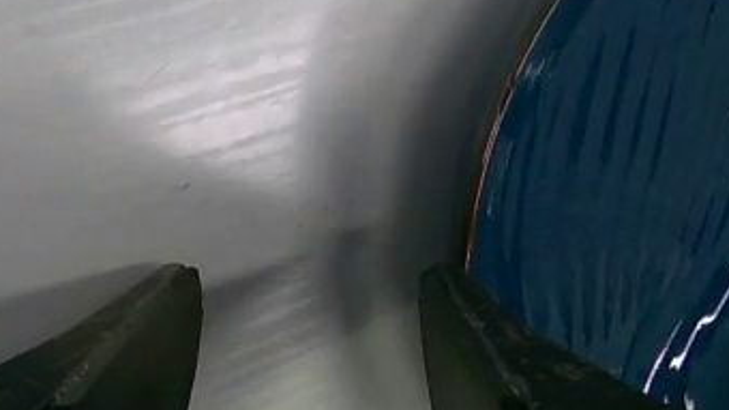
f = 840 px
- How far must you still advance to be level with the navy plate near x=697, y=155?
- approx. 4.5 cm
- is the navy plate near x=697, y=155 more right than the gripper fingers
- yes
